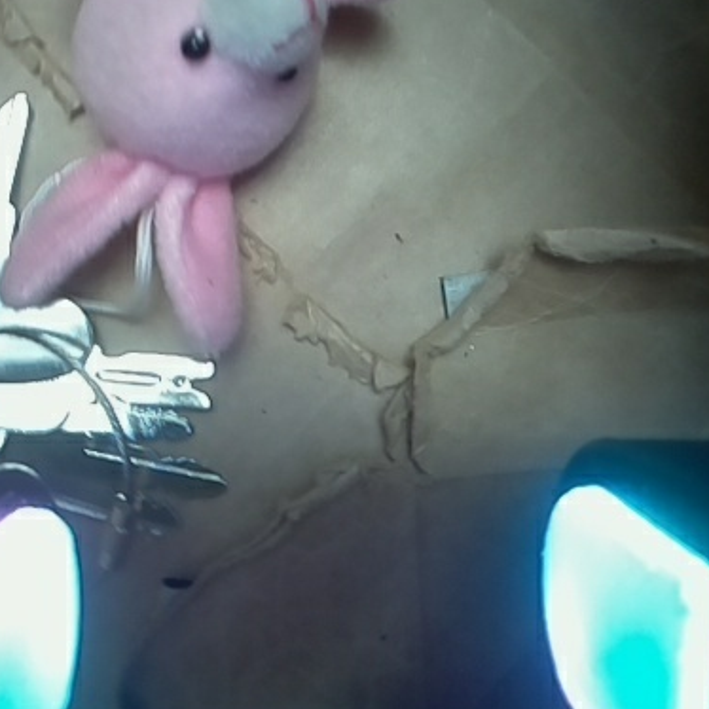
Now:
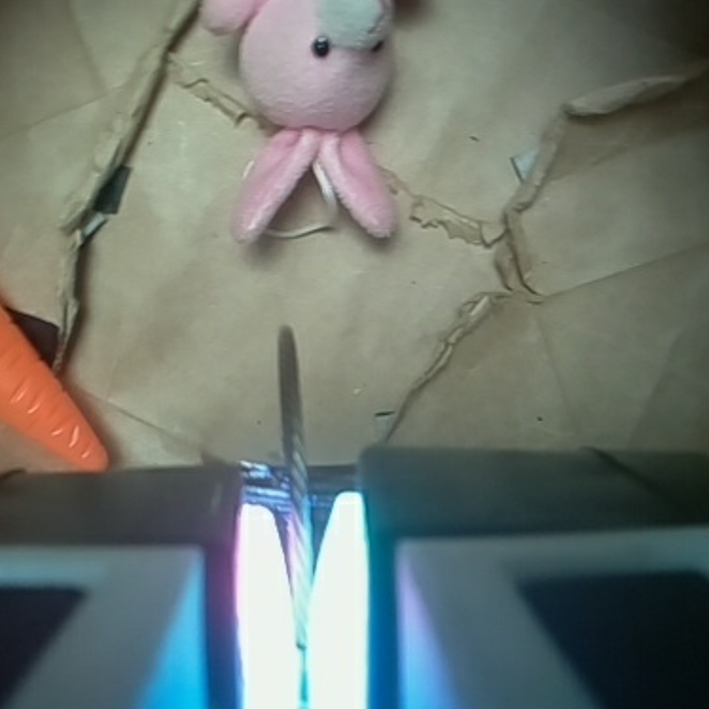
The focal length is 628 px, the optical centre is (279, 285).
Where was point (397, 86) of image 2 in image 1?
[312, 133]
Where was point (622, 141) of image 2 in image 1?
[590, 299]
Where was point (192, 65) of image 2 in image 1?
[27, 15]
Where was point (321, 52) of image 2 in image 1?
[194, 52]
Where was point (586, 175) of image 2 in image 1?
[531, 330]
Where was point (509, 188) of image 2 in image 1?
[426, 319]
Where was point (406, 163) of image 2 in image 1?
[297, 246]
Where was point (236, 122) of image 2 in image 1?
[69, 116]
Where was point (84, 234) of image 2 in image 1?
out of view
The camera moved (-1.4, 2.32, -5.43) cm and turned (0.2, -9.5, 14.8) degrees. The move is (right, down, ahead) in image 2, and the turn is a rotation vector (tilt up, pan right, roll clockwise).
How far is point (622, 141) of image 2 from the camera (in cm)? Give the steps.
In image 1: (590, 299)
Lens distortion: too large to triangulate
Depth ≈ 15.9 cm
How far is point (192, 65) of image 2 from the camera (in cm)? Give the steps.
In image 1: (27, 15)
Lens distortion: too large to triangulate
Depth ≈ 17.3 cm
